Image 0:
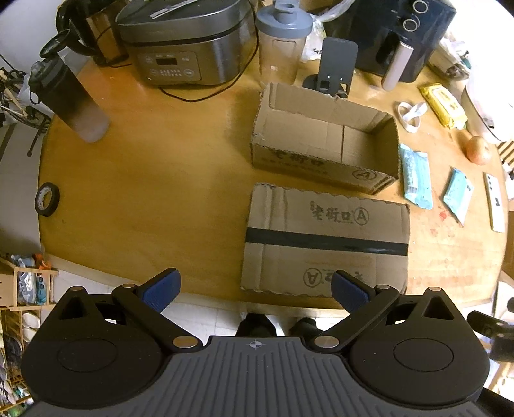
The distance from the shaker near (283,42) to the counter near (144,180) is 0.320 metres.
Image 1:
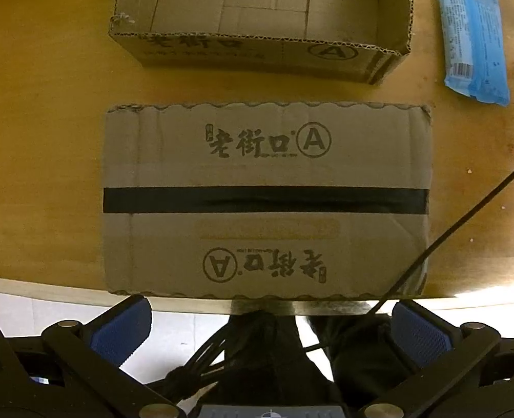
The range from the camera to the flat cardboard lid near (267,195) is 0.241 metres.
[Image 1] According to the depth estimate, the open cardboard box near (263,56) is 0.284 metres from the camera.
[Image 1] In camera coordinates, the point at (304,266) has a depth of 0.242 metres.
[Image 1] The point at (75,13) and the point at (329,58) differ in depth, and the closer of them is the point at (329,58).
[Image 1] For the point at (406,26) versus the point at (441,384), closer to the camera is the point at (441,384).
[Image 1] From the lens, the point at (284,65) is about 0.298 metres away.
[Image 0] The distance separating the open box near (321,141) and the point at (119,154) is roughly 0.374 metres.
